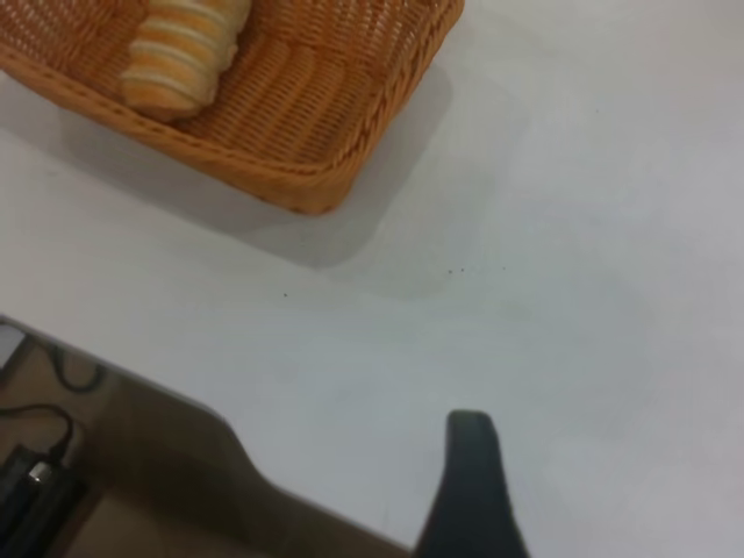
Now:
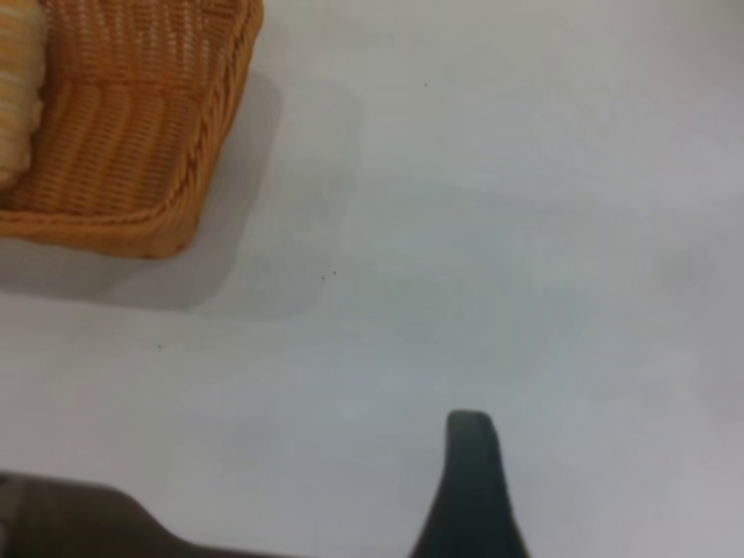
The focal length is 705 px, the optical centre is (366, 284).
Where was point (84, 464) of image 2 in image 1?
[194, 383]
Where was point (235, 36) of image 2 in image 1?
[432, 24]
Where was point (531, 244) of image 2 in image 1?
[669, 293]
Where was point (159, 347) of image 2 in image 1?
[285, 296]
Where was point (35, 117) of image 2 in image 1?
[228, 59]
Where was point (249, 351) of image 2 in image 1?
[365, 322]
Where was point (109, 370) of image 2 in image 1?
[236, 304]
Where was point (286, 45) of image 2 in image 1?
[470, 44]
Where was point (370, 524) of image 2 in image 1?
hidden
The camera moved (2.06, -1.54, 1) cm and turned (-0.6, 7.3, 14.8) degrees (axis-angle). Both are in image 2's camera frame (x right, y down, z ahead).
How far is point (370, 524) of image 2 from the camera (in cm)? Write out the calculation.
Match in image 1: hidden, so can't triangulate
Estimated depth ≈ 39.7 cm
